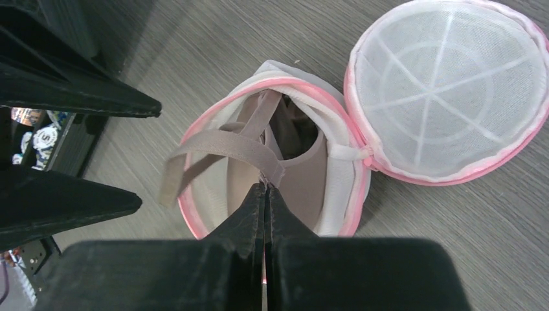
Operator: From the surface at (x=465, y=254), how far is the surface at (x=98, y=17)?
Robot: 57.4 cm.
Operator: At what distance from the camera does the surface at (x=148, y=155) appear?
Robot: 39.4 cm.
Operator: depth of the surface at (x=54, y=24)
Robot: 30.4 cm.
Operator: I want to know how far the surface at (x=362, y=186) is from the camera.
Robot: 21.7 cm.
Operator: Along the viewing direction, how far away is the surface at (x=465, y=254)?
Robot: 24.0 cm.
